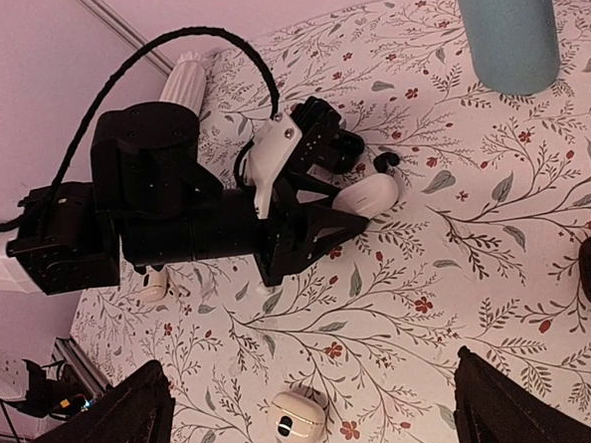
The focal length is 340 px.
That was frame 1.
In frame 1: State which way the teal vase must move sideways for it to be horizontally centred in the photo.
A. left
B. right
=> A
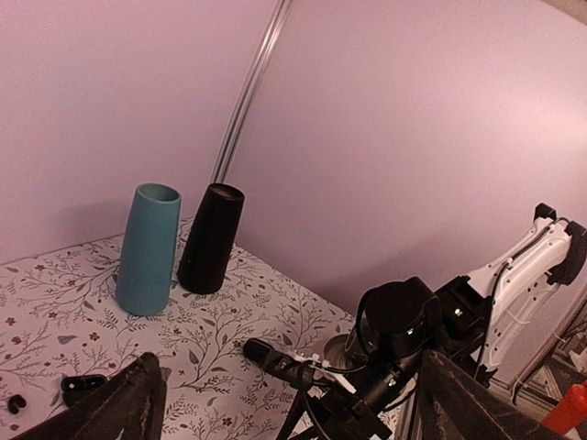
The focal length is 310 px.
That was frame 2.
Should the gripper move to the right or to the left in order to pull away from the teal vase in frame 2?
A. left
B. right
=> B
